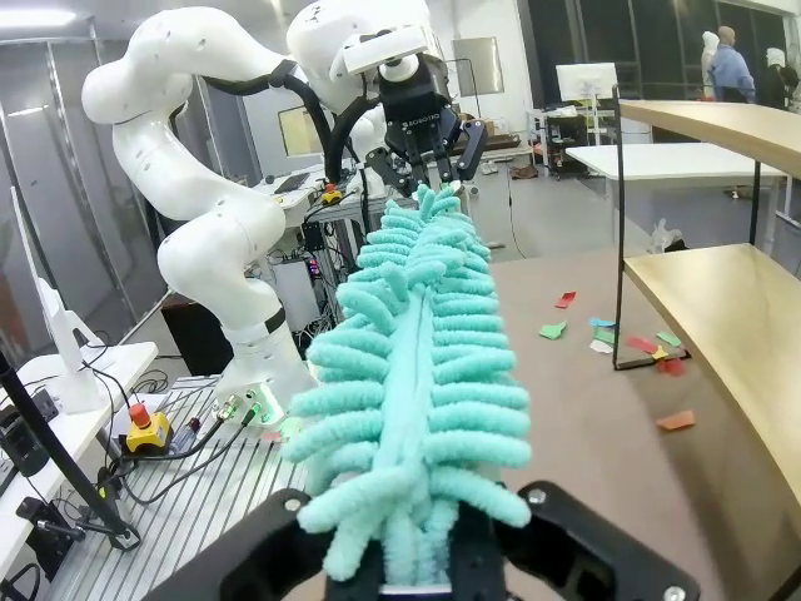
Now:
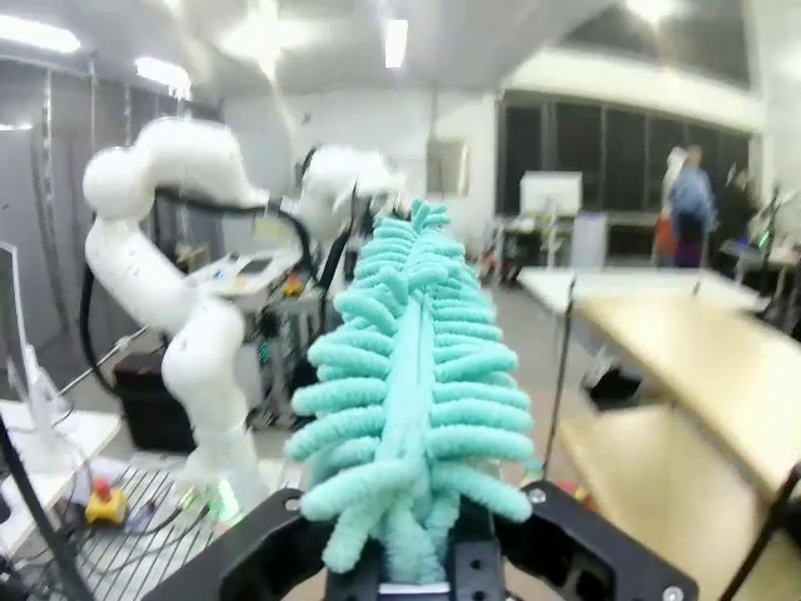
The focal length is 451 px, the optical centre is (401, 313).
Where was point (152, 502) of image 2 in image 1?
[195, 421]
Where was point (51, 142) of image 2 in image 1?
[65, 110]
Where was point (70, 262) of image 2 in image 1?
[110, 220]
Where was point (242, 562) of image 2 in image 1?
on the gripper
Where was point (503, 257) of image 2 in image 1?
[549, 143]
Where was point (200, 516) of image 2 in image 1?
[244, 424]
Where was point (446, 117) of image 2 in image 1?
[468, 17]
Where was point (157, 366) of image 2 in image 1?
hidden
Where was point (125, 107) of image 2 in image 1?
hidden
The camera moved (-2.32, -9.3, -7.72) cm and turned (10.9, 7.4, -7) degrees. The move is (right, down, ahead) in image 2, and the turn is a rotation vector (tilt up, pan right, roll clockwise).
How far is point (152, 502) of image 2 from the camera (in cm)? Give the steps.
In image 1: (195, 421)
Lens distortion: too large to triangulate
Estimated depth ≈ 81.0 cm
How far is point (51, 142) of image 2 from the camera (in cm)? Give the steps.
In image 1: (65, 110)
Lens distortion: too large to triangulate
Estimated depth ≈ 257.4 cm
